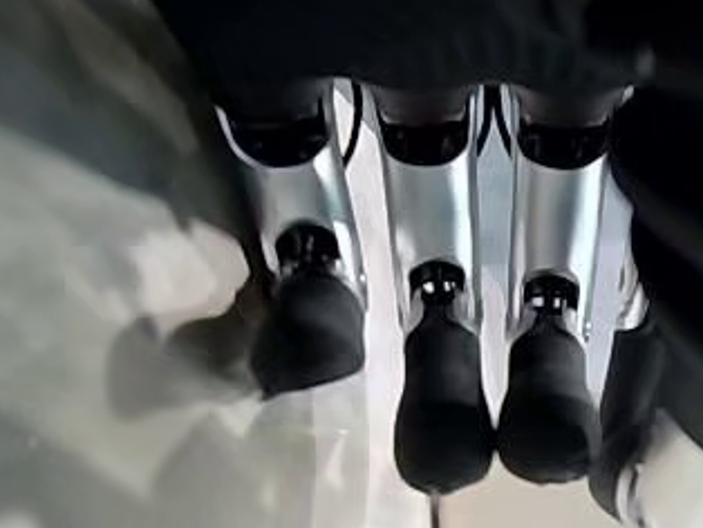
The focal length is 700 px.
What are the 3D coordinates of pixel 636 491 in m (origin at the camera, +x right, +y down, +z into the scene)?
(0.045, 0.036, 0.102)

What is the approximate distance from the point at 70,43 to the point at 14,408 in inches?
1.70

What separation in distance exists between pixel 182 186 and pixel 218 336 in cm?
2.1

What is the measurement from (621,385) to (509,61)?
0.054 m

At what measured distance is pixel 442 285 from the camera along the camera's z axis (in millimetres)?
147

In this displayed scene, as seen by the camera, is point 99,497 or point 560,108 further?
point 560,108

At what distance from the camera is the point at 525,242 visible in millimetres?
139

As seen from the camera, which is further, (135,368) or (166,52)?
(166,52)

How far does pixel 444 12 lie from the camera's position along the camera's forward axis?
7.6 centimetres

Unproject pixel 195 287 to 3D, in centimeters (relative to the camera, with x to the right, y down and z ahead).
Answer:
(-2.1, 0.4, 10.7)

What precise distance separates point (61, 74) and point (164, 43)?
0.96 inches

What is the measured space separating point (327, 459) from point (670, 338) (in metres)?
0.080

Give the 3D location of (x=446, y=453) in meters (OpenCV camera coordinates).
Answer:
(0.015, 0.030, 0.109)

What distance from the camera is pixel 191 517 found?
94 millimetres

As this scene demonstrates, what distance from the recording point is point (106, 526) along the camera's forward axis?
0.264 feet

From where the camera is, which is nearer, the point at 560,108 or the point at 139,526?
the point at 139,526

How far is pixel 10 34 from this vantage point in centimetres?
8.7

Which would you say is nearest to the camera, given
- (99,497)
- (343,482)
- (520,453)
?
(99,497)

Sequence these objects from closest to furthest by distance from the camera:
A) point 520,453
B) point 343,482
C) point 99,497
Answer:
point 99,497, point 520,453, point 343,482

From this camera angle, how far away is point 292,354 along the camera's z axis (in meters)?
0.111

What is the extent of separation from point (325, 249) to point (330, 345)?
0.068 ft

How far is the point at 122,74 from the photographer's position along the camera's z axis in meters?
0.103

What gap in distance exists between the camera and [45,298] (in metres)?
0.082
